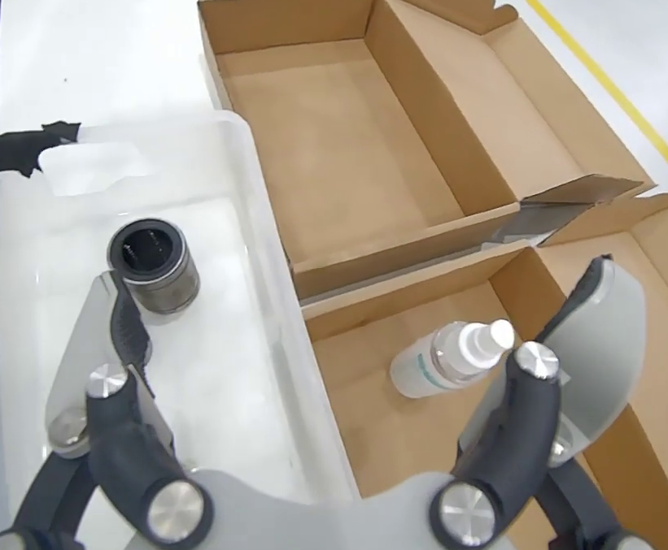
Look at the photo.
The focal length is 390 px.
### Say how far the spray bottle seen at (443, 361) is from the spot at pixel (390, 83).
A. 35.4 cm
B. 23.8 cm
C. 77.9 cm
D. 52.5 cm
A

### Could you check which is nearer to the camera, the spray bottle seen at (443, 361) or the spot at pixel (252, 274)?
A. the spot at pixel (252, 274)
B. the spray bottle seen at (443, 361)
B

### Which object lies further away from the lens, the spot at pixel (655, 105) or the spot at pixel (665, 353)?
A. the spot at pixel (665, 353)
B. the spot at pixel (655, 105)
B

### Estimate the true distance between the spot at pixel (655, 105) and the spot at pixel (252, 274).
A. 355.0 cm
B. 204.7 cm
B

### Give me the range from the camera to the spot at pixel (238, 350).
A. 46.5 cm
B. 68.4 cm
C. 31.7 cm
C

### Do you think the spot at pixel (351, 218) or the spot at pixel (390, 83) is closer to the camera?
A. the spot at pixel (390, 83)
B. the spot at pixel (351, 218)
B

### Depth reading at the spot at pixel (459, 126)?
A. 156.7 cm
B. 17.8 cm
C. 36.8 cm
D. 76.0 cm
C

